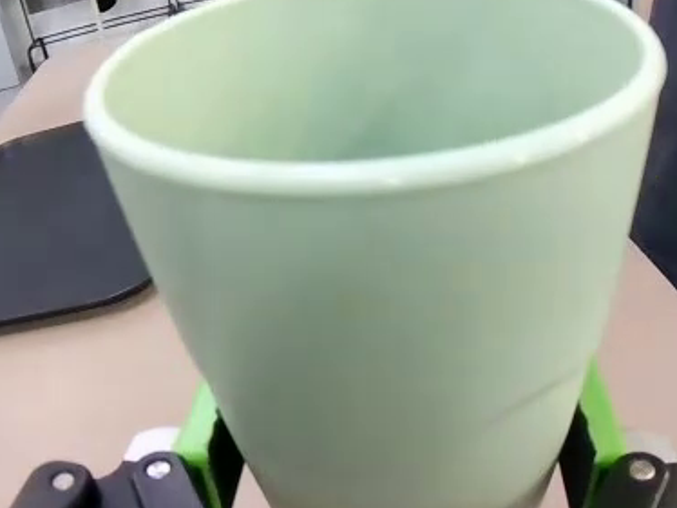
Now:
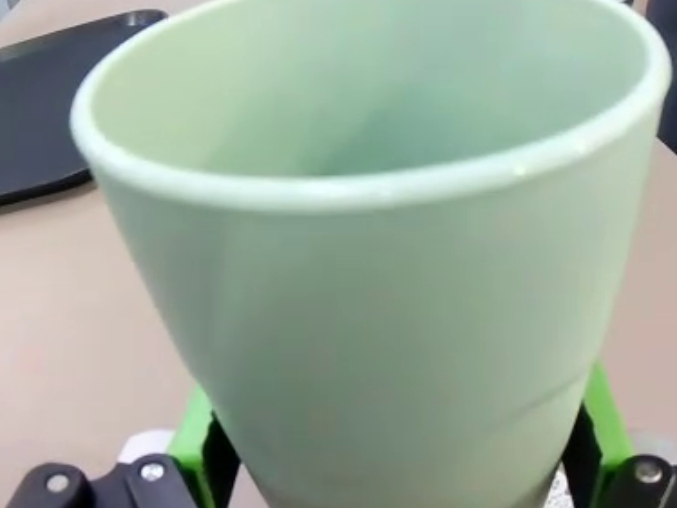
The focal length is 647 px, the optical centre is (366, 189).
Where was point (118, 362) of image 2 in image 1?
hidden
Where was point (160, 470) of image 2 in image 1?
on the gripper
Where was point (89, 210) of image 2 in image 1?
[130, 330]
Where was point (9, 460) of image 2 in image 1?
out of view
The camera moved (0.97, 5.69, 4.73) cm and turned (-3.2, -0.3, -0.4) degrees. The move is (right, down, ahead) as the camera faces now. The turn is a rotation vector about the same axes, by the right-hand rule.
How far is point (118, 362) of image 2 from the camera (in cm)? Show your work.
Match in image 1: hidden, so can't triangulate
Estimated depth ≈ 25.9 cm
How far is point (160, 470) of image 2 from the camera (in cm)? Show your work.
Match in image 1: it moves with the camera, so can't triangulate
Estimated depth ≈ 9.3 cm
